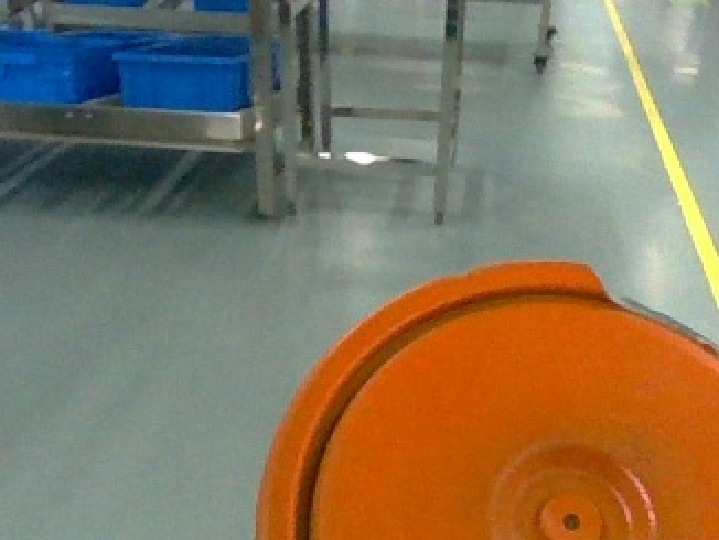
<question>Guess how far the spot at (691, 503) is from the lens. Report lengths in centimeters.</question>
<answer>6.6</answer>
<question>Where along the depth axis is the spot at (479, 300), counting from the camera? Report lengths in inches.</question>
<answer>2.8</answer>
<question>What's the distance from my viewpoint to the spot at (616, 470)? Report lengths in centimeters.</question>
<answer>6.6</answer>
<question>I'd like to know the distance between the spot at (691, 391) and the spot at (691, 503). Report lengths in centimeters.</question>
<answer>0.9</answer>
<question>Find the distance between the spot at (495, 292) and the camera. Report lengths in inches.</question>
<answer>2.8</answer>
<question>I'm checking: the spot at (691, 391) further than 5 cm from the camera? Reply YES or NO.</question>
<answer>YES.</answer>
